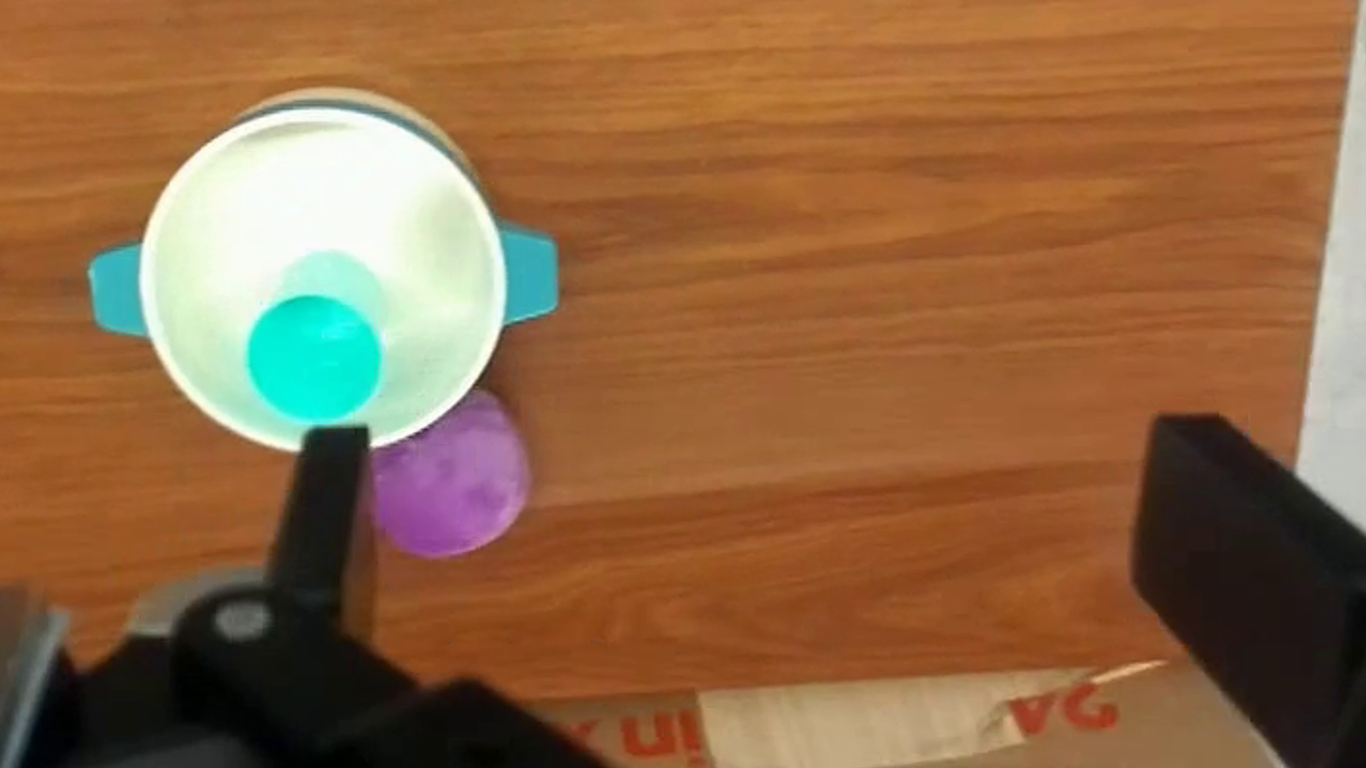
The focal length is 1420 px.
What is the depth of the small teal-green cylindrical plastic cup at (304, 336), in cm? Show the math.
Actual size ≈ 4.5 cm
Opposite edges: (250, 335), (381, 339)
Apparent size = sqrt((381 - 250)^2 + (339 - 335)^2) = 131 px
Depth = focal length * actual size / apparent size = 1420 * 4.5 / 131 = 48.8 cm
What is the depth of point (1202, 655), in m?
0.148
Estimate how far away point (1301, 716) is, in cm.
13.0
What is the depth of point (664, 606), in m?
0.599
